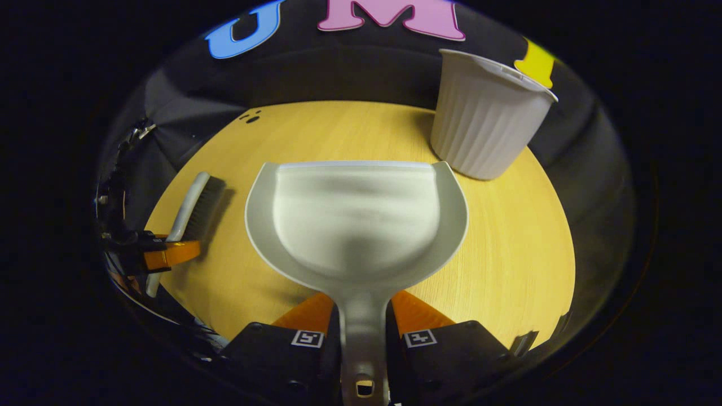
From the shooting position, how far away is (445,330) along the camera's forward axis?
0.061 meters

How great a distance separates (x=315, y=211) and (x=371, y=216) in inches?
2.04

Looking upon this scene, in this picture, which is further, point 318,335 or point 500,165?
point 500,165

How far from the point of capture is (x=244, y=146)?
319mm

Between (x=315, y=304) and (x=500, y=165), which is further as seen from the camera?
(x=500, y=165)

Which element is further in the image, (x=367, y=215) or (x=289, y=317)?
(x=367, y=215)

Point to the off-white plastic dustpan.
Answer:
[355, 225]

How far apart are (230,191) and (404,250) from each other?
0.939ft

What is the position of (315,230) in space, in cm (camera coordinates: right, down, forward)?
(-4.1, 2.3, 15.4)

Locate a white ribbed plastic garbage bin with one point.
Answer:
[485,129]

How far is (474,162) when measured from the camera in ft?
0.694

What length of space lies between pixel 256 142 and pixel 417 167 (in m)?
0.342

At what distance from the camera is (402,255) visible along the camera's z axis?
0.478 feet

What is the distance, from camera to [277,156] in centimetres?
28.9

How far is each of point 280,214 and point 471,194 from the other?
9.83 inches

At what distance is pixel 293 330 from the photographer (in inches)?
2.51

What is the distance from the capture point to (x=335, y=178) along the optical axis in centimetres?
17.1

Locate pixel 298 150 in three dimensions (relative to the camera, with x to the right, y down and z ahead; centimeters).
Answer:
(-11.4, -11.6, 29.3)

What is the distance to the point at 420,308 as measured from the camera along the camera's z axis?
0.093m
